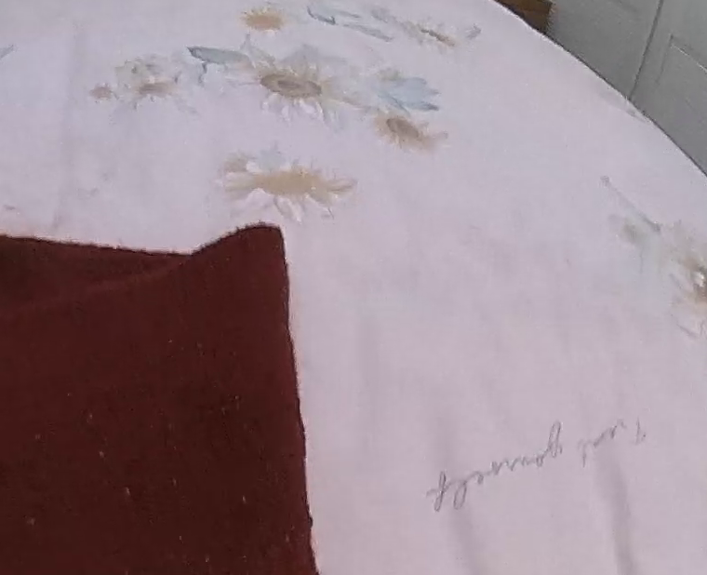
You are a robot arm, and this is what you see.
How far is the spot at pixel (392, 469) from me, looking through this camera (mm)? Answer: About 232 mm.
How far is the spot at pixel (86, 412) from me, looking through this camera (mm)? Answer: About 211 mm.
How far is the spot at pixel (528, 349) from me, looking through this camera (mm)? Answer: About 297 mm.
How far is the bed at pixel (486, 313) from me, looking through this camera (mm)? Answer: About 309 mm.
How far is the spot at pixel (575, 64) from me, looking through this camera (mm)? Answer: About 725 mm.
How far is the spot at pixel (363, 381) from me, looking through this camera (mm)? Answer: About 261 mm.
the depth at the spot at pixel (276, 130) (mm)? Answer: About 409 mm.
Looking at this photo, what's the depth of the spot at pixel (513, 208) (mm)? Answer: About 388 mm.
